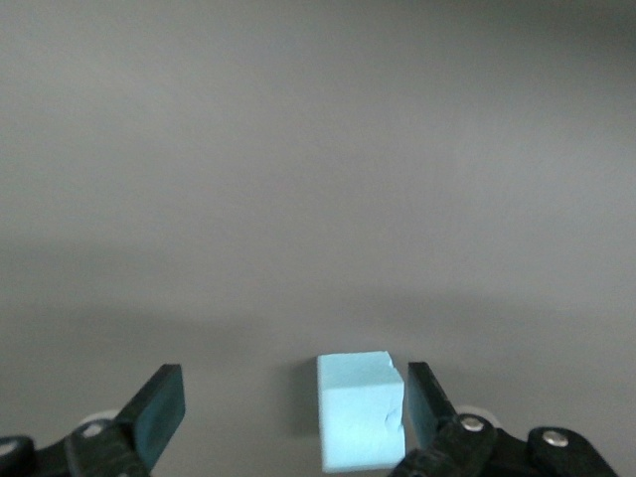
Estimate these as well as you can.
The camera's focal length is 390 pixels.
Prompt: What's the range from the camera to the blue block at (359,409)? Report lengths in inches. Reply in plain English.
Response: Relative to the camera, the blue block at (359,409) sits at a depth of 10.0in.

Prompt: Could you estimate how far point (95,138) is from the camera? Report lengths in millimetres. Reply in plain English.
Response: Point (95,138) is at a depth of 301mm.

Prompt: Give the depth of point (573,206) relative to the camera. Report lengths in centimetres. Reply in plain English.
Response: Relative to the camera, point (573,206) sits at a depth of 32.5cm.

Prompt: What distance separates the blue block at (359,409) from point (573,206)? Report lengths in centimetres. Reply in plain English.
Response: The distance of the blue block at (359,409) from point (573,206) is about 24.8cm.

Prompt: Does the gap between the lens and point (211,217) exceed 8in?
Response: Yes

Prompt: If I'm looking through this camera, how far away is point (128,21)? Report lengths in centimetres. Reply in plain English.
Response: Point (128,21) sits 29.2cm from the camera.

